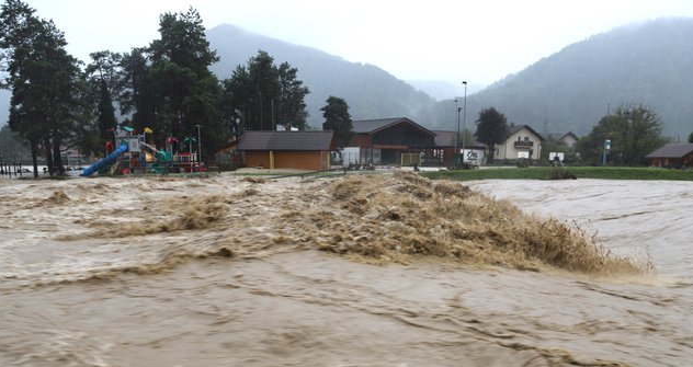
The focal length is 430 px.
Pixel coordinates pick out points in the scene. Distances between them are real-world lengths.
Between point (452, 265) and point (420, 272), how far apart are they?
757 millimetres

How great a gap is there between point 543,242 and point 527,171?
23023 mm

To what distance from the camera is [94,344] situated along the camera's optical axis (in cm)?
376

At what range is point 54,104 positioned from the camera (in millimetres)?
34252

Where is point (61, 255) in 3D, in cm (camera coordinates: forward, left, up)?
(743, 494, -126)

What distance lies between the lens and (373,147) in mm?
59566

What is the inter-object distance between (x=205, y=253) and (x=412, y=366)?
4189 millimetres

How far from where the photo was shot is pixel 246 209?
10.6m

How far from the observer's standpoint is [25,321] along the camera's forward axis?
14.0 ft

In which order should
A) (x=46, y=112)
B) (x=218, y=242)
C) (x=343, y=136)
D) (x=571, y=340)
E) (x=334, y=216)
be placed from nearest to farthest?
(x=571, y=340) → (x=218, y=242) → (x=334, y=216) → (x=46, y=112) → (x=343, y=136)

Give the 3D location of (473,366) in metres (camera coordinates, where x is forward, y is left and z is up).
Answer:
(3.64, -1.06, -1.54)

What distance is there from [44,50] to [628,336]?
43283mm

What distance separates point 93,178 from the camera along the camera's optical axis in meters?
28.0

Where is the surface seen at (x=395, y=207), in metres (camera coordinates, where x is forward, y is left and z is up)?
(9.54, -1.08, -0.53)

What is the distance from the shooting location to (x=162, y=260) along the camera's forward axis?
6.61 meters

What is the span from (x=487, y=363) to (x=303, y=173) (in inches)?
1310

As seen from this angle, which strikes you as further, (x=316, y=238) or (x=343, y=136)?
(x=343, y=136)

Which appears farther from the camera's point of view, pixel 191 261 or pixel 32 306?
pixel 191 261

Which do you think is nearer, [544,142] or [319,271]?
[319,271]

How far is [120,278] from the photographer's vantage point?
5787mm

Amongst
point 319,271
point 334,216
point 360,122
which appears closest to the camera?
point 319,271

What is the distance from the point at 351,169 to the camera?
38442 mm

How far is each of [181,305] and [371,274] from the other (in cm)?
255
